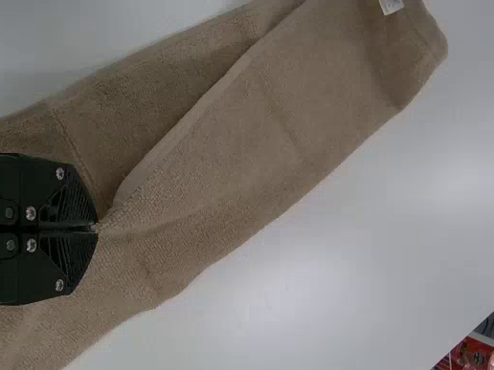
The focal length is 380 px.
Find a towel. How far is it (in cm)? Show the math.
Pixel: (202, 134)
Endpoints: (66, 89), (198, 272)
Span in the image = √((198 − 66)² + (272 − 89)²) = 226 px
Physical span ≈ 18.1 cm
Distance from the camera = focal length × physical span ÷ span in the image = 380 × 18.1 ÷ 226 = 30.4 cm
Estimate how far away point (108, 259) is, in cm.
29.1
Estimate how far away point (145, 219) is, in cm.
29.7
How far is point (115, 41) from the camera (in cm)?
27.3
